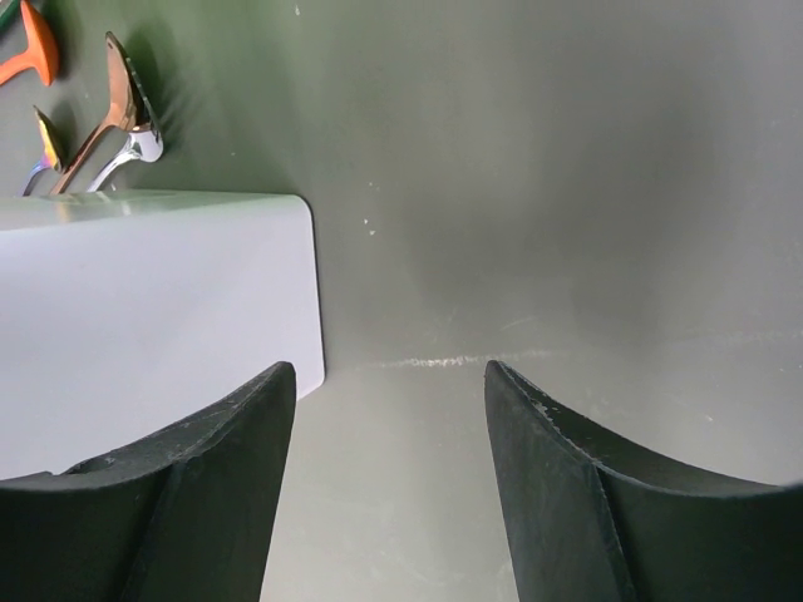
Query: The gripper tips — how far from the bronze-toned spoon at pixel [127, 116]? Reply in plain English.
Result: The separation between the fingertips and the bronze-toned spoon at pixel [127, 116] measures 20.1 cm.
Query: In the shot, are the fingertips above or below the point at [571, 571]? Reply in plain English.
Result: In the shot, the fingertips are above the point at [571, 571].
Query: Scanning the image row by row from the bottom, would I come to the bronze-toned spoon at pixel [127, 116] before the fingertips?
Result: No.
